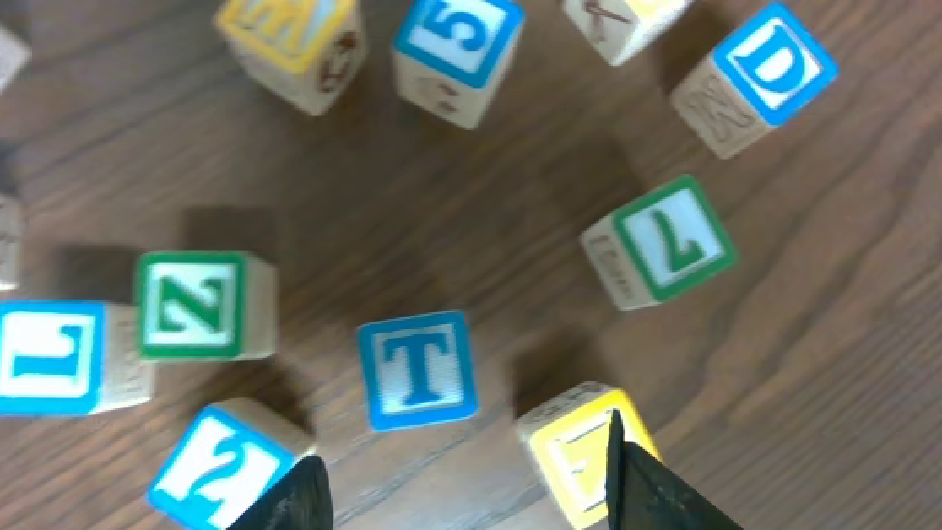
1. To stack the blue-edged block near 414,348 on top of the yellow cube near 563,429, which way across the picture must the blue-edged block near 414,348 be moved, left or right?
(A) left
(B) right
B
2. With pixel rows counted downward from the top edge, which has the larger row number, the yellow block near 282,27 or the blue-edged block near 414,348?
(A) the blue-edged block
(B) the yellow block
A
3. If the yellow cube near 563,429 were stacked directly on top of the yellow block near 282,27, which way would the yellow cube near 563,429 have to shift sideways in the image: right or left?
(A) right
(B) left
B
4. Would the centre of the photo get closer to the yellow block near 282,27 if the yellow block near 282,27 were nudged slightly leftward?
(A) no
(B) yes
A
